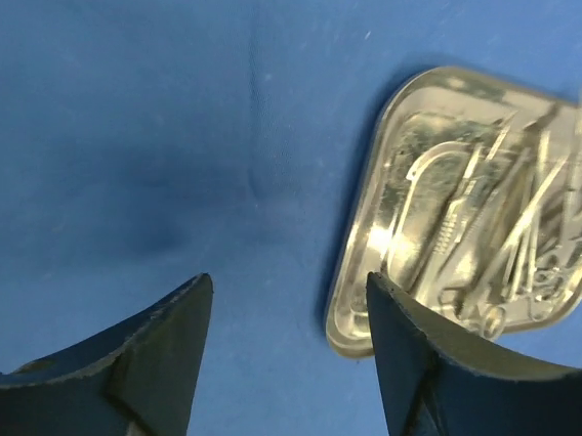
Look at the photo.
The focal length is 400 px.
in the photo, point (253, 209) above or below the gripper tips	Above.
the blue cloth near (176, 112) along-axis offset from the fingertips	0.045 metres.
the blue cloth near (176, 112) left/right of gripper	Left.
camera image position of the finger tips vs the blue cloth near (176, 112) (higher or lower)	Lower.
